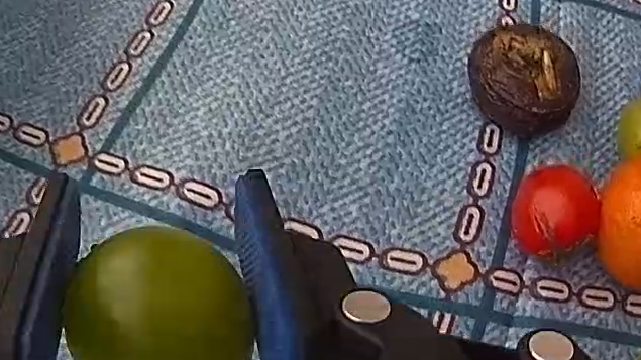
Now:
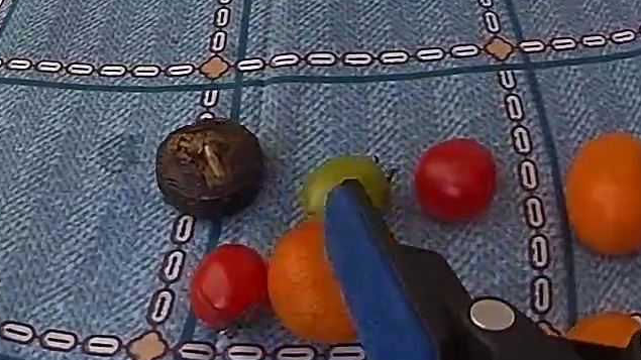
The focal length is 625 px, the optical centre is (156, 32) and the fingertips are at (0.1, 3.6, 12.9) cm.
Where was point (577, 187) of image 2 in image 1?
out of view
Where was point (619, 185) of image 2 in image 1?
out of view
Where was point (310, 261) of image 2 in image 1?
out of view
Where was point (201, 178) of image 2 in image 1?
[532, 87]
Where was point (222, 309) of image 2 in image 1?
[551, 237]
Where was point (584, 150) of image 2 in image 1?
out of view
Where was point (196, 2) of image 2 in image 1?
out of view
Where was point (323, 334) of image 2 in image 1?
[640, 280]
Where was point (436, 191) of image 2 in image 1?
out of view
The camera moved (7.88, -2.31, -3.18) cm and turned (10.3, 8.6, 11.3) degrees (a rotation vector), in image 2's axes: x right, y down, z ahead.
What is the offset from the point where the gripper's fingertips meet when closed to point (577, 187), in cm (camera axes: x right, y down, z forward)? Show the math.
In image 1: out of view, so can't triangulate
Depth ≈ 16.5 cm
Right of the camera ≈ 13.8 cm
Down from the camera ≈ 5.1 cm
From the fingertips = (right, down, depth) - fingertips = (13.8, 5.1, 16.5) - (0.1, 3.6, 12.9) = (13.7, 1.5, 3.6) cm
Would the fingertips close on that exact spot? no
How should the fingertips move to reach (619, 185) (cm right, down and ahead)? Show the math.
In image 1: out of view, so can't triangulate
Depth ≈ 15.1 cm
Right of the camera ≈ 14.5 cm
Down from the camera ≈ 4.8 cm
From the fingertips = (right, down, depth) - fingertips = (14.5, 4.8, 15.1) - (0.1, 3.6, 12.9) = (14.4, 1.2, 2.2) cm
Would the fingertips close on that exact spot? no
